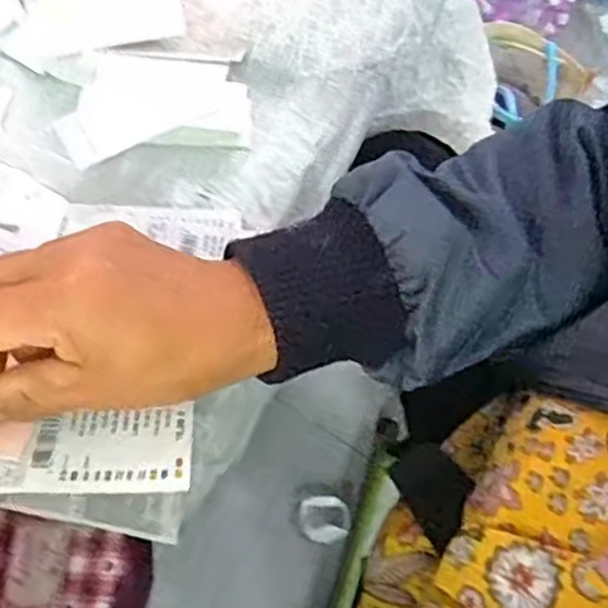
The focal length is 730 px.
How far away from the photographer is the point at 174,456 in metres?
0.314

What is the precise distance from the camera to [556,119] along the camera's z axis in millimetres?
334

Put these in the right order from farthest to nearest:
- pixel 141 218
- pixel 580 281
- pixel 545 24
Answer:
pixel 545 24 → pixel 141 218 → pixel 580 281

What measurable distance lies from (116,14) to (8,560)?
1.106 ft

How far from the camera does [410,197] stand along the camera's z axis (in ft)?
1.043

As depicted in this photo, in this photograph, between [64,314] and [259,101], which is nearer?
[64,314]

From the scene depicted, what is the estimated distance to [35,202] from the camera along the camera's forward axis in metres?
0.425

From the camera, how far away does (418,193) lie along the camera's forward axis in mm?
320

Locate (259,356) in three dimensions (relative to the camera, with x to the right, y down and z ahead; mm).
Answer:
(-20, 20, 311)

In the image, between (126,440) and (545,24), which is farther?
(545,24)

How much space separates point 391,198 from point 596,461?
0.397 feet

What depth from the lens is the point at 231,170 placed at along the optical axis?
0.444 metres

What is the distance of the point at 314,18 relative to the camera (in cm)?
47.0

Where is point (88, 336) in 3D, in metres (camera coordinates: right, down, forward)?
(-0.084, 0.011, 0.283)

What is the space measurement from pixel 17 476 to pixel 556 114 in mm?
282

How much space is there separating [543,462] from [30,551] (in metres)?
0.220

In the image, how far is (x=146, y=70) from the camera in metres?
0.443

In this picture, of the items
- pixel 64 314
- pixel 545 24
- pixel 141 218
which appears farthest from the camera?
pixel 545 24

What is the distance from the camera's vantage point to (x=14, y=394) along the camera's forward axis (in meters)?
0.297

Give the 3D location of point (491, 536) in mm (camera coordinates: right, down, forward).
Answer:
(67, 82, 301)

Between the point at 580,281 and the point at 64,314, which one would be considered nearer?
the point at 64,314

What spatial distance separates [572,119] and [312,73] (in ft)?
0.621
